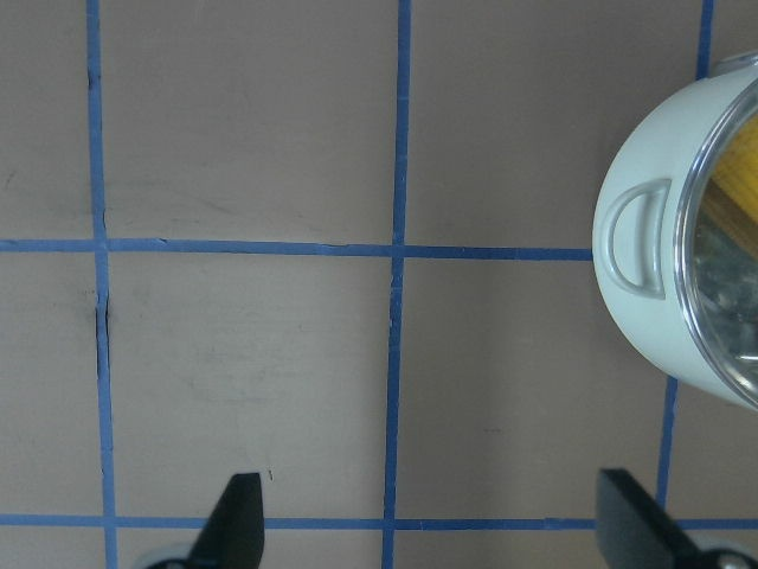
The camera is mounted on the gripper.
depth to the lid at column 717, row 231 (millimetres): 414
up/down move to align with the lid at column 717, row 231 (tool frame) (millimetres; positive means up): 72
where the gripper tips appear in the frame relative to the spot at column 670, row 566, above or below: above
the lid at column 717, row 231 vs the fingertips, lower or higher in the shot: higher
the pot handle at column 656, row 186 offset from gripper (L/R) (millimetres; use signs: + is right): 154
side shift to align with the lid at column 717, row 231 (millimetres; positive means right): 241
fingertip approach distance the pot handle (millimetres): 182
